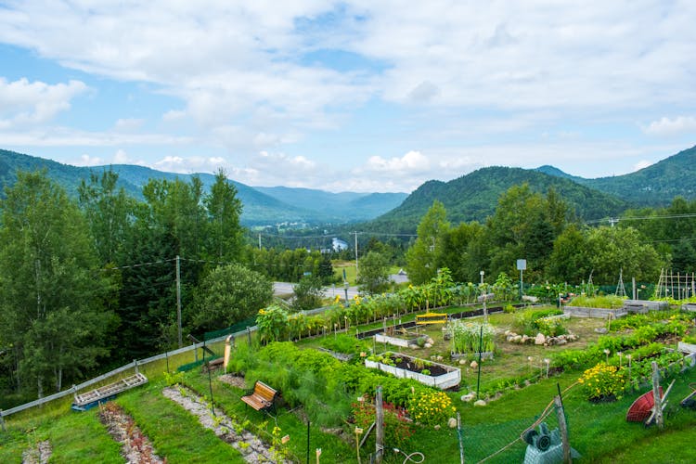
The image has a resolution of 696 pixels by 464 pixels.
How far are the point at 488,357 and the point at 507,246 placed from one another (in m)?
26.1

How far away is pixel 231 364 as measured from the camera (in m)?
13.1

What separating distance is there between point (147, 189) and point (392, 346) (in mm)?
23090

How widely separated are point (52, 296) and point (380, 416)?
54.2 feet

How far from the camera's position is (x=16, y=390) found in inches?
757

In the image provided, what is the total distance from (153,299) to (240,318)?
6.73m

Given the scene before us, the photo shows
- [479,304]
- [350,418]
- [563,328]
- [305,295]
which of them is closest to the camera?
[350,418]

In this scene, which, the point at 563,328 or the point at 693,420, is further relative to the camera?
the point at 563,328

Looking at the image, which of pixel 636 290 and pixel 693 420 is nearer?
pixel 693 420

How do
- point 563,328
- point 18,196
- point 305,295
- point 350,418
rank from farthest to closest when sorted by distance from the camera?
point 305,295 → point 18,196 → point 563,328 → point 350,418

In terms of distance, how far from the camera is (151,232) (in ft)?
87.5

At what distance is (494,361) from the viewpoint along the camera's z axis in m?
12.7

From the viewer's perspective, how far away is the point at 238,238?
30234mm

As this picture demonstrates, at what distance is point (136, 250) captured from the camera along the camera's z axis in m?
25.5

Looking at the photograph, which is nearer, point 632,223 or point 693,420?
point 693,420

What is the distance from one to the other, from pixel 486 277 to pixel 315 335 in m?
24.7

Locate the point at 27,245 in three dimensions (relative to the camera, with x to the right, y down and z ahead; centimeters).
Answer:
(-1249, 52, 1759)

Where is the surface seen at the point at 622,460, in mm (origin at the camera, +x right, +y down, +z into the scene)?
(4107, 3426, 6766)

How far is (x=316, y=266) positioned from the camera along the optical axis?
63344mm

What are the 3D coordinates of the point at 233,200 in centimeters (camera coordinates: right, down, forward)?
(-784, -213, 3089)

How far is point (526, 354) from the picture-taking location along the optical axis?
1323 centimetres

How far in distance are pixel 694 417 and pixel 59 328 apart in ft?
64.3

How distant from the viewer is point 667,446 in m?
6.89
